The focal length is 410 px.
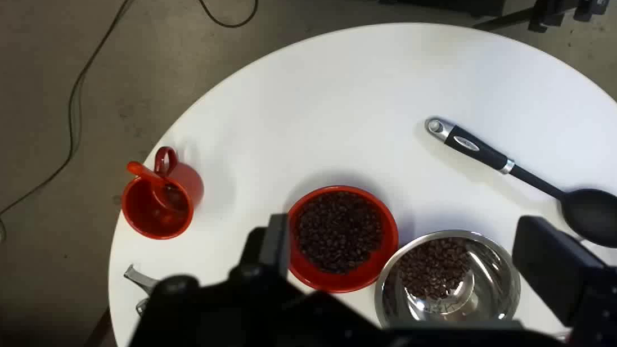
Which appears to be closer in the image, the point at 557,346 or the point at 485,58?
the point at 557,346

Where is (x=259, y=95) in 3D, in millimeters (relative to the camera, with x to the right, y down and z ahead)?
(-67, -107, 568)

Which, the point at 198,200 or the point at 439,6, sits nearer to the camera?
the point at 198,200

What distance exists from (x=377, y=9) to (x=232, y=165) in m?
0.804

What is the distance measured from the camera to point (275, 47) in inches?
49.28

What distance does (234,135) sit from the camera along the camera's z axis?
58.6cm

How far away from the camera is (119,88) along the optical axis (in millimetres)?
1332

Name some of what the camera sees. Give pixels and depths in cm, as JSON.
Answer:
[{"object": "red bowl", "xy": [336, 281], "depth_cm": 58.7}]

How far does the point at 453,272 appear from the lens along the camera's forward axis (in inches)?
23.98

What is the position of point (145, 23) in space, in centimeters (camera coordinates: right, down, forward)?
(-49.2, -45.2, 127.2)

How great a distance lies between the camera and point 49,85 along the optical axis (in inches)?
53.02

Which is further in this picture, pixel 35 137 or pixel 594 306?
pixel 35 137

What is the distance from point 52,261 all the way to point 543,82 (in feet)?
5.447

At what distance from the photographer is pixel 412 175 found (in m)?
0.582

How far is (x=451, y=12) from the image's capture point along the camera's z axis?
116.7cm

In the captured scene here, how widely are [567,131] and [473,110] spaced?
0.132 meters

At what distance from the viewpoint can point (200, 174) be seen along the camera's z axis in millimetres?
603

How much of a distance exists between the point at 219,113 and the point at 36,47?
3.529 ft
